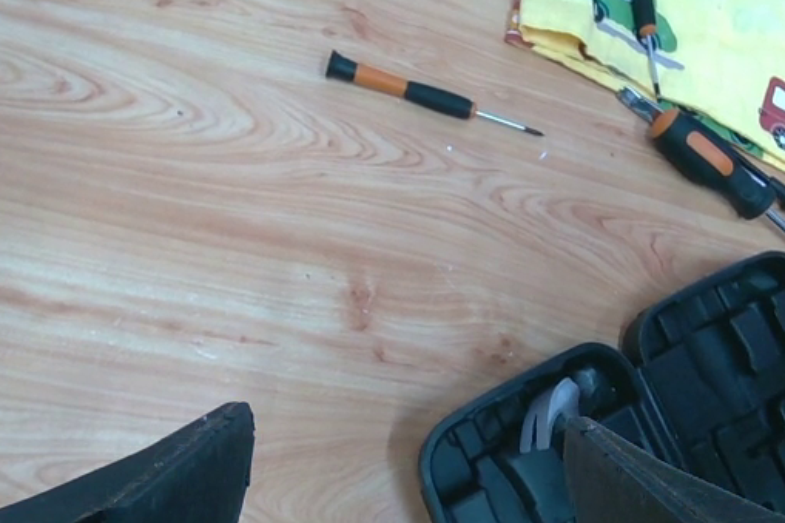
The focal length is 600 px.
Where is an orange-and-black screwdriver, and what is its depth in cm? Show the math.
Location: (346, 70)
Edges: (329, 63), (535, 135)
Size in pixels = √((535 - 329)² + (135 - 63)²) = 218 px
Physical size ≈ 13.8 cm
Distance = focal length · physical size / size in pixels = 600 · 13.8 / 218 = 38.0 cm
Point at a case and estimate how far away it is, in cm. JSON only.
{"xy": [727, 367], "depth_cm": 38.5}
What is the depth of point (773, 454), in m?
0.375
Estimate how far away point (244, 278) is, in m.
0.336
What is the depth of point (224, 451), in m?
0.127
